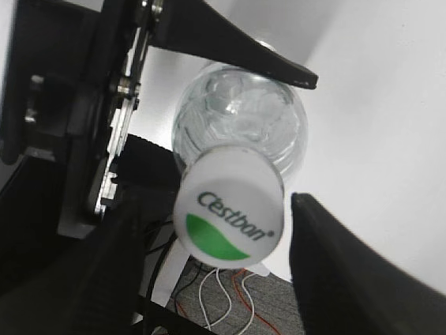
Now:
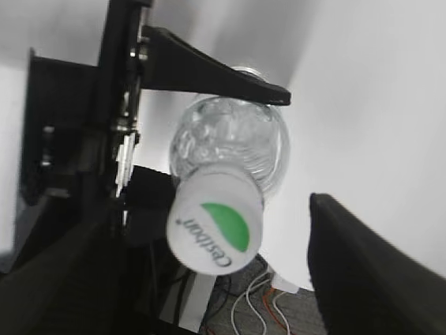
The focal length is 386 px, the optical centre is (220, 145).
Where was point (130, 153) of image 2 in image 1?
[127, 120]
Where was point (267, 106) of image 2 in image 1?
[290, 87]
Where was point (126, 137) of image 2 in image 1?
[125, 101]
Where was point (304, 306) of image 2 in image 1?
[271, 290]
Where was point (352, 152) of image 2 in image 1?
[359, 147]
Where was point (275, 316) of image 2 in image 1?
[242, 295]
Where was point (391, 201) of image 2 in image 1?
[390, 202]
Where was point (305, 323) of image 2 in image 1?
[270, 306]
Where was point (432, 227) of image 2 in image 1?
[427, 233]
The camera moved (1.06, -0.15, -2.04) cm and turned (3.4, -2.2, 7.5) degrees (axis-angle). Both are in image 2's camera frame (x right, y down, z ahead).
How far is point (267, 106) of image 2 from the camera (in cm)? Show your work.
In image 1: (290, 87)
Lens distortion: small
With the camera's turn undone = (290, 87) rotated by (-3.4, 2.2, -7.5) degrees = (298, 100)
Parallax in x = 298 - 267 = 31 px
Pixels from centre = 298 - 220 = 78 px
Depth = (focal length · move right - pixels from centre · move ahead) / parallax = (386 · 1.06 - 78 · (-2.04)) / 31 = (409.16 - (-159.12)) / 31 = 568.28 / 31 = 18.3 cm
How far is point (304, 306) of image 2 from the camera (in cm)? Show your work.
In image 1: (271, 290)
Lens distortion: small
With the camera's turn undone = (271, 290) rotated by (-3.4, 2.2, -7.5) degrees = (308, 309)
Parallax in x = 308 - 304 = 4 px, too small to triangulate
Depth ≈ 124.2 cm
